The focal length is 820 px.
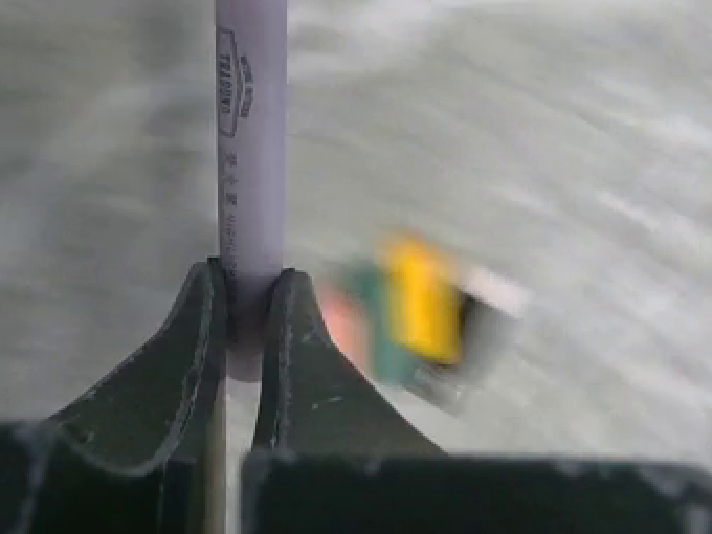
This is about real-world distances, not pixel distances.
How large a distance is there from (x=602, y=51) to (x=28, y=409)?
17.1cm

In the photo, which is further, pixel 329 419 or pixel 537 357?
pixel 537 357

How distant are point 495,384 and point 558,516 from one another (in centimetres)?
23.0

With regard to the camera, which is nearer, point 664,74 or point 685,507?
point 685,507

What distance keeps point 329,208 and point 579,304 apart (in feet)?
0.355

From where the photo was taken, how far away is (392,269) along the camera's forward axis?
21.6 centimetres

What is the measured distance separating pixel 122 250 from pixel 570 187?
0.133 meters

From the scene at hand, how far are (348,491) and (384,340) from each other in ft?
0.621

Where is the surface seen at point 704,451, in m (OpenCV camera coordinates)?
(0.145, 0.076, 0.361)

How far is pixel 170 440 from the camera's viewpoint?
0.245ft

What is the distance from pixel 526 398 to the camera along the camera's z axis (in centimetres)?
27.4

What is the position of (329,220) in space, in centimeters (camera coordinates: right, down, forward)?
(-0.6, -1.1, 19.7)

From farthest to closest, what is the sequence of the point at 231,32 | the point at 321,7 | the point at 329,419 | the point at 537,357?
the point at 537,357, the point at 321,7, the point at 231,32, the point at 329,419

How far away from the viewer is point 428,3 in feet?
0.609

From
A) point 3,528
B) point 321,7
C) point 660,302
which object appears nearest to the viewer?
point 3,528

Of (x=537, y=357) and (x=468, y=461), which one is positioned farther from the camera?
(x=537, y=357)

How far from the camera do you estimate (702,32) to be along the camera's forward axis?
243 mm

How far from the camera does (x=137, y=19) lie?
0.493 feet

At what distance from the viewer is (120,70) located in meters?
0.153

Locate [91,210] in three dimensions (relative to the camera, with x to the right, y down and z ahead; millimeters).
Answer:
(-54, -11, 162)

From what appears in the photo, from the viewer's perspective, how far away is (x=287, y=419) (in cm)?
8.3

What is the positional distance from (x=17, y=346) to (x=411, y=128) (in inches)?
4.03

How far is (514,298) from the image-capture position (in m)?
0.248
